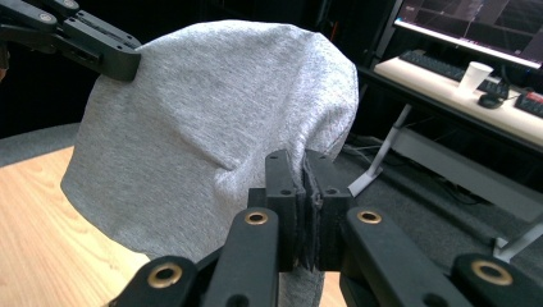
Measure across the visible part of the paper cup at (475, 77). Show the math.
Actual size ≈ 10.7 cm
Edges: (468, 92), (482, 64)
Apparent size = √((482 - 468)² + (92 - 64)²) = 31 px
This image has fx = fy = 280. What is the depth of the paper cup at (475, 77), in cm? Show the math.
Distance from the camera = focal length × actual size / apparent size = 280 × 10.7 / 31 = 96.6 cm
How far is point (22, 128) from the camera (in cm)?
132.0
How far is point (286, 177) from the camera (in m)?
0.088
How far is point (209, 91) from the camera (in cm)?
18.6
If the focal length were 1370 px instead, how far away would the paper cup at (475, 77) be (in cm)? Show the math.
Distance from the camera = focal length × actual size / apparent size = 1370 × 10.7 / 31 = 472.9 cm
